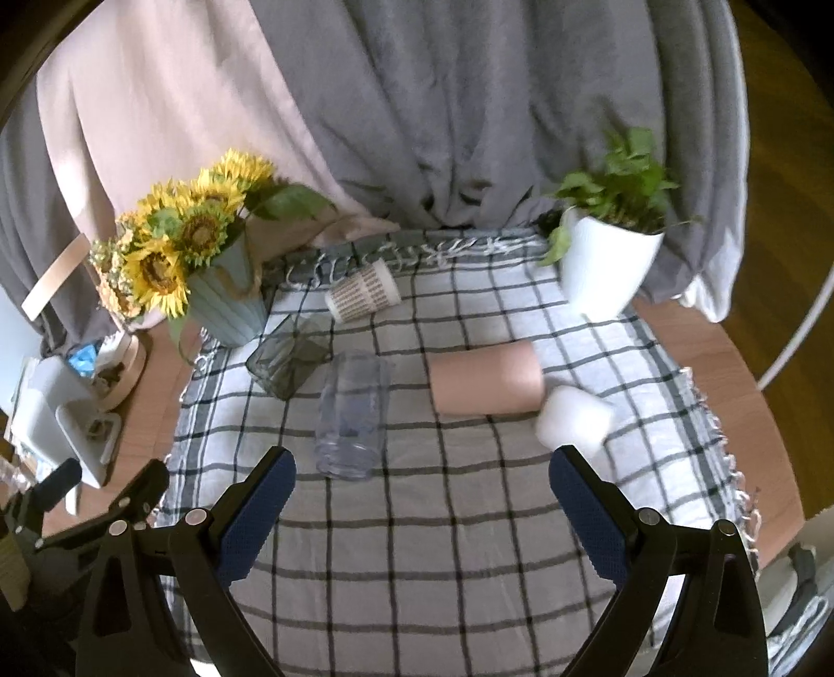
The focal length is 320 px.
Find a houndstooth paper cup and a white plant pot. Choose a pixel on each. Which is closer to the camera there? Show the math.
Houndstooth paper cup: pixel (369, 290), depth ≈ 41.9 cm
White plant pot: pixel (606, 262), depth ≈ 33.7 cm
Depths: 33.7 < 41.9
Closer: white plant pot
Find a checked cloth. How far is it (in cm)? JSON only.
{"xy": [450, 563], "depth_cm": 24.7}
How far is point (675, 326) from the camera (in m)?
0.402
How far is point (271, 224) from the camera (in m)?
0.460
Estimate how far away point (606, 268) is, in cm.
34.5
